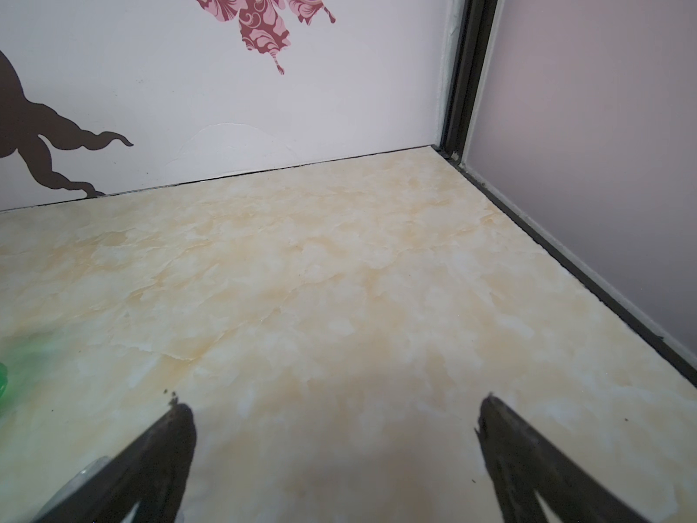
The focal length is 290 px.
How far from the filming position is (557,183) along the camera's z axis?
13.40 inches

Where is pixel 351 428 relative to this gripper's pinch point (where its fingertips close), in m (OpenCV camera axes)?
(0.007, 0.046, 0.083)

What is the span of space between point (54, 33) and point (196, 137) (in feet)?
0.56

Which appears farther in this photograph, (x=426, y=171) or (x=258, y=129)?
(x=258, y=129)

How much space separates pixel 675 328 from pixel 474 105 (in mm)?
337

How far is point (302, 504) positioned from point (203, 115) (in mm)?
430

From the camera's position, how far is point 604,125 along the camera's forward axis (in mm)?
282

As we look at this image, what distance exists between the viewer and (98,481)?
6.5 cm

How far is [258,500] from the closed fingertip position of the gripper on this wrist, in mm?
101

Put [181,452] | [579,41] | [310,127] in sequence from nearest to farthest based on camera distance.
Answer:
[181,452]
[579,41]
[310,127]

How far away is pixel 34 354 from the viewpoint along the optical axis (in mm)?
216

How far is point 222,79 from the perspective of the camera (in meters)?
0.38

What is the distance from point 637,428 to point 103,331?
36.5 cm

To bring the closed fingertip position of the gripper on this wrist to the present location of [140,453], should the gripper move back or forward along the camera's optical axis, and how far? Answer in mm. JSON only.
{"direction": "back", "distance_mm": 23}

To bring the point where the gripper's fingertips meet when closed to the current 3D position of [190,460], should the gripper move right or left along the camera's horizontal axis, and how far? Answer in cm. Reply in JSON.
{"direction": "left", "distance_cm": 4.5}

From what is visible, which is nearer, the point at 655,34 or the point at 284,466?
the point at 284,466

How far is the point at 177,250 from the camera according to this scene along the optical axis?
29.6cm

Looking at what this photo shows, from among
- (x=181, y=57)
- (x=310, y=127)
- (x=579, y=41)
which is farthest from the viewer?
(x=310, y=127)

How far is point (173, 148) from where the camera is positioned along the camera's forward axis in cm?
40.8

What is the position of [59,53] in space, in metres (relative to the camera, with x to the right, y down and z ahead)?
(-0.344, -0.232, 0.323)

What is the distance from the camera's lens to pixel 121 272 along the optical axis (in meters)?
0.28

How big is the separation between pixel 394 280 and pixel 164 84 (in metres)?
0.38

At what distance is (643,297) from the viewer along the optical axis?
0.920ft

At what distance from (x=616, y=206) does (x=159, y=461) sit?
380 millimetres

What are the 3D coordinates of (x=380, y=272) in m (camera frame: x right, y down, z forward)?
(0.028, 0.008, 0.267)

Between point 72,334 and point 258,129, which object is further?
point 258,129

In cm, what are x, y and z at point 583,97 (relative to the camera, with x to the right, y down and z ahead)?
(23.3, -15.2, 29.5)
